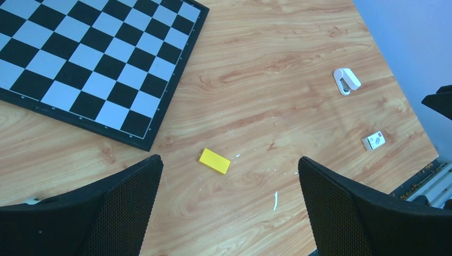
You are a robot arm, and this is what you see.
What's the left-right separation from the fingertips to the chessboard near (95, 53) in centimetres?
Answer:
21.3 cm left to line up with the chessboard.
Checking alignment with the yellow block: does the arm go left or right?
Answer:
Confirmed: left.
Need depth of the chessboard from the camera. [centimetres]
Answer:
That's 35.4 cm.
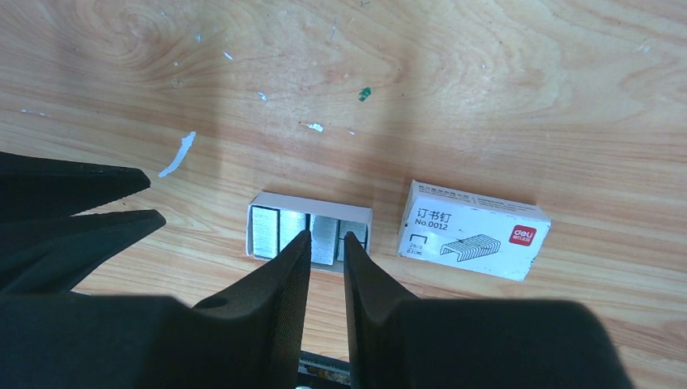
What's the left-right separation from the fingertips to the small white box near (468, 231) in centimetres?
Answer:
5.8 cm right to line up with the small white box near (468, 231).
Need depth of the small white box near (468, 231) from the camera. [centimetres]
Answer:
That's 14.0 cm.
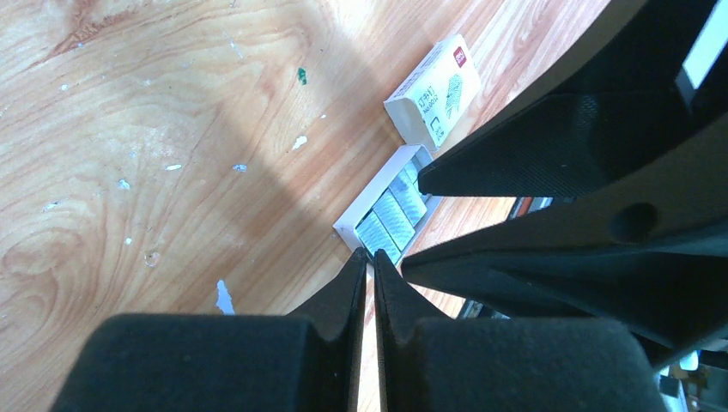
What's the left-right separation from the fingertips to the small white box near (426, 106) in centimetres?
Answer:
2.4 cm right to line up with the small white box near (426, 106).
Need depth of the small white box near (426, 106) from the camera. [centimetres]
Answer:
That's 16.6 cm.
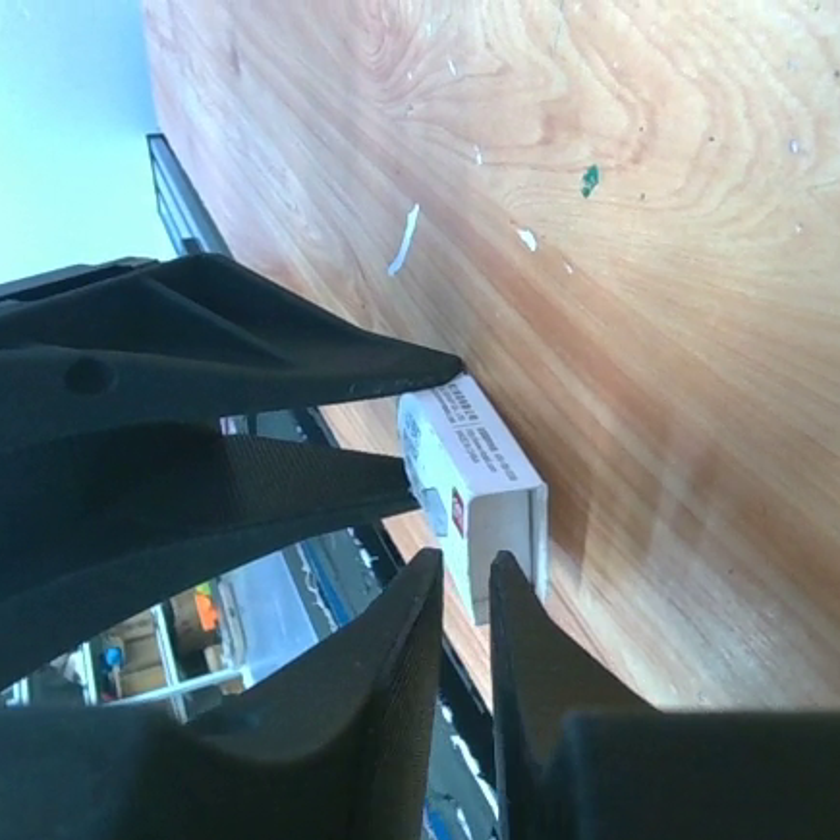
What's the left-right separation from the fingertips to the small white box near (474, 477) in centimetres?
Answer:
0.1 cm right to line up with the small white box.
Need depth of the small white box from the camera. [centimetres]
Answer:
That's 16.3 cm.
